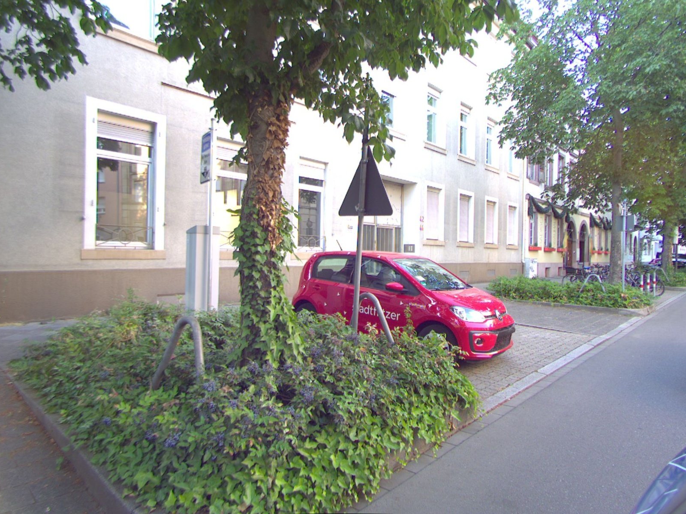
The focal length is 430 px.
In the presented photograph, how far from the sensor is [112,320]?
4.99m

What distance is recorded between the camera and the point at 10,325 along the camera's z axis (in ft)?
21.7

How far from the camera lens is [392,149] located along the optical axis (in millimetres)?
3202

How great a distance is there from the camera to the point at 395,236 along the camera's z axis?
1528cm

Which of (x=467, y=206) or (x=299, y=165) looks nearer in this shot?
(x=299, y=165)

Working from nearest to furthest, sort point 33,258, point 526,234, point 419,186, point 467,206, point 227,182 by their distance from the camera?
point 33,258 → point 419,186 → point 227,182 → point 467,206 → point 526,234

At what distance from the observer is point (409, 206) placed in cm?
1542

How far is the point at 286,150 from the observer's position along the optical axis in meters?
3.53

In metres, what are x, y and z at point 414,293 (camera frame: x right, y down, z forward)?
(0.97, 0.47, 5.78)

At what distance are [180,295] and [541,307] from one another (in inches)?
379

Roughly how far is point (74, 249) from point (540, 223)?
23.2m

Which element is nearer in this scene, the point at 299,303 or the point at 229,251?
the point at 299,303

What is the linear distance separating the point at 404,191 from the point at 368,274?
8.08 m

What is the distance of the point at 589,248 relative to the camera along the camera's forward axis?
106 ft

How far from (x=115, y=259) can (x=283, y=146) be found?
19.7 ft

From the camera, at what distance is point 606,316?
10472mm

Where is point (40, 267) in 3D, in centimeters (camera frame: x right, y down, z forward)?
(-505, 17, 709)

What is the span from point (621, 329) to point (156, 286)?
31.2ft

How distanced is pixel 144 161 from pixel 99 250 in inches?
76.3

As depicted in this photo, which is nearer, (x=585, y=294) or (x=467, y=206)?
(x=585, y=294)

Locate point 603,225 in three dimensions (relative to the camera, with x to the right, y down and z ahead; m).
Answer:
(21.51, -2.51, 35.21)

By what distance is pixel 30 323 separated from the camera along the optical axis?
22.3 feet

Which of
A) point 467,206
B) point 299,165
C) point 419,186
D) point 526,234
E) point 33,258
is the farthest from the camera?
point 526,234
